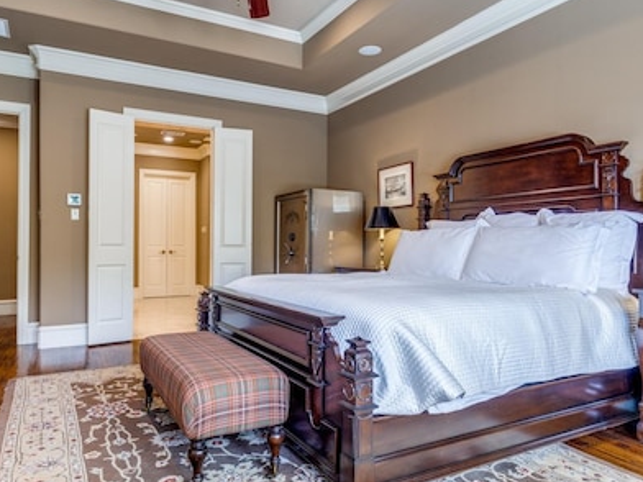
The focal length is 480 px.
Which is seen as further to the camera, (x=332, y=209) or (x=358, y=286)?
(x=332, y=209)

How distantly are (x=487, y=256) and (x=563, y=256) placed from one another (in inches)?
18.4

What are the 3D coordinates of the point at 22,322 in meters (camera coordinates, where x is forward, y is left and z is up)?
(4.72, 3.00, -0.81)

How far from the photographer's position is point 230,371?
205cm

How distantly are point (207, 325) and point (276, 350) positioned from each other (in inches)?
44.5

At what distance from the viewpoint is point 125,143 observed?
489 centimetres

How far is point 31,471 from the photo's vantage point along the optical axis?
2094 millimetres

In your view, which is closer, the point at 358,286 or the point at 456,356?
the point at 456,356

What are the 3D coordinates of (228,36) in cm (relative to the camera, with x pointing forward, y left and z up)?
(456, 89, 195)

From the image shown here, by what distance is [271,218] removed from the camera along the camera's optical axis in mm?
5839

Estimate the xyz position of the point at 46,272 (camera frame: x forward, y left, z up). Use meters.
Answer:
(4.61, 2.68, -0.31)

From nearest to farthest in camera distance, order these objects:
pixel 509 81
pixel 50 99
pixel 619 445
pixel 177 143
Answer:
1. pixel 619 445
2. pixel 509 81
3. pixel 50 99
4. pixel 177 143

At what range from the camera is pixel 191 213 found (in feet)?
29.7

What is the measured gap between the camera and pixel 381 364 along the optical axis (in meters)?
1.86

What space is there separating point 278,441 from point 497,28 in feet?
11.5

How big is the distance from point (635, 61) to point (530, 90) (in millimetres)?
736

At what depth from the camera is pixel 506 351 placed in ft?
6.96

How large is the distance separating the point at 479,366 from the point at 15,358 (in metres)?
4.03

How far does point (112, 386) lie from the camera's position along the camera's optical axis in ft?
11.1

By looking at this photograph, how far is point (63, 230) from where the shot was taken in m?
4.69

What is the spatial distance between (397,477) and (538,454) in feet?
2.94

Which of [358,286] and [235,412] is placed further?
[358,286]

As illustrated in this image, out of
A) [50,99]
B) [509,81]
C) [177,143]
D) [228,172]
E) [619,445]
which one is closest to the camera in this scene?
[619,445]
